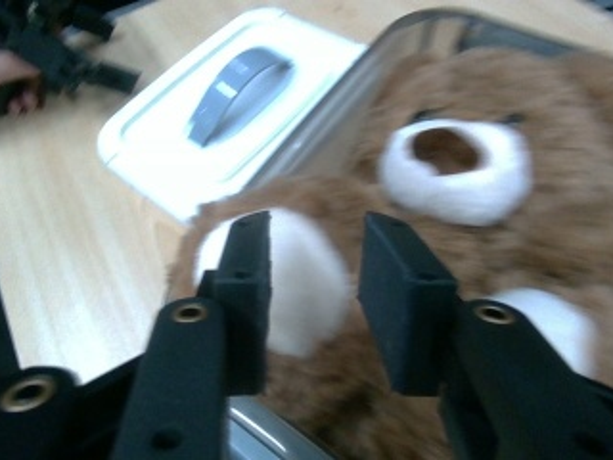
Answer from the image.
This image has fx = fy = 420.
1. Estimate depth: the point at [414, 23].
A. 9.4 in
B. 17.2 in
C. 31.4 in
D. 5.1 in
A. 9.4 in
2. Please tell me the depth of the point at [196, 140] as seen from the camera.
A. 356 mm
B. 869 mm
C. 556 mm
A. 356 mm
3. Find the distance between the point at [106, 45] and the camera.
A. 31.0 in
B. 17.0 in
B. 17.0 in
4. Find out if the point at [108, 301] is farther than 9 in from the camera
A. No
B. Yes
B. Yes
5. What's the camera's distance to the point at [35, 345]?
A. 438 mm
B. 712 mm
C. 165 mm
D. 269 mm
D. 269 mm
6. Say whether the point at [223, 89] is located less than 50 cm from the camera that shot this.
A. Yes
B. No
A. Yes
